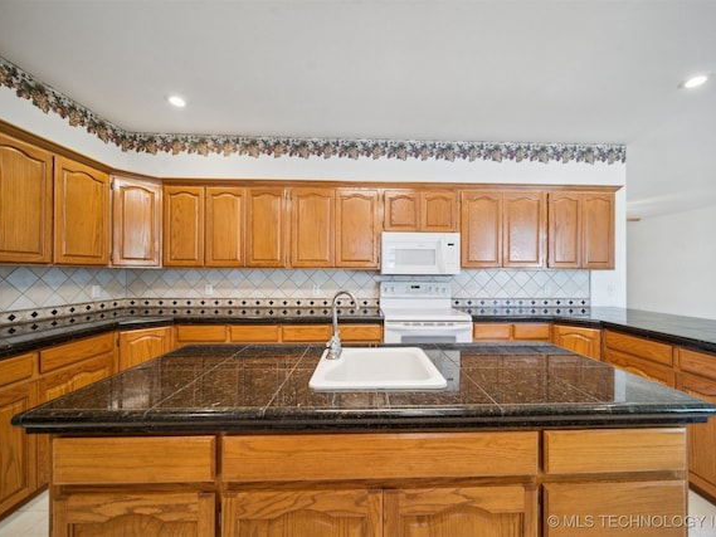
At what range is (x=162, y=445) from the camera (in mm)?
909

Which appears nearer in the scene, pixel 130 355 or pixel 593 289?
pixel 130 355

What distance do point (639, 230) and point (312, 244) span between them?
8.11 m

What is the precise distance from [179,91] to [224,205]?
3.11 feet

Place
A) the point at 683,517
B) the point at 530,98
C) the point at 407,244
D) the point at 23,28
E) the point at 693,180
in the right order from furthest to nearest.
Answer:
the point at 693,180 → the point at 407,244 → the point at 530,98 → the point at 23,28 → the point at 683,517

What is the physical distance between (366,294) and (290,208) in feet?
3.76

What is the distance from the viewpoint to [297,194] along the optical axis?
306 centimetres

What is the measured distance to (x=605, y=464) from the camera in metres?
0.89

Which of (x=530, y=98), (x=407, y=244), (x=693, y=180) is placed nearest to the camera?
(x=530, y=98)

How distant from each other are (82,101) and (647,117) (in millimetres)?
4594

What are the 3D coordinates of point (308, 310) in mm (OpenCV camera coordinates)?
(-480, 415, 3270)

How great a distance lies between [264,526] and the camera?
2.98 ft

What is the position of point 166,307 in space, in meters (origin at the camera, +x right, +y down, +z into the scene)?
(-1.89, 0.39, 3.33)

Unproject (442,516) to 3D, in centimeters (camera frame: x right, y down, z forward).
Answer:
(24, 70, 90)

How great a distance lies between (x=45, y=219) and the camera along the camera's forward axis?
2.25 meters

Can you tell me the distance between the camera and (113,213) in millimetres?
2837

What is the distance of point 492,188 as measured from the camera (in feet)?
10.0

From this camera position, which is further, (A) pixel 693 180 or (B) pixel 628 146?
(A) pixel 693 180

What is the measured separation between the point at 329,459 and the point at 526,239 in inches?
113

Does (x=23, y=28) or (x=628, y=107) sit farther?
(x=628, y=107)

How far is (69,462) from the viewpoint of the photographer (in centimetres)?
91

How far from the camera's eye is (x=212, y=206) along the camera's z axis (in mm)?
3056

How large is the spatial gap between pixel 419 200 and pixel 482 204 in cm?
61
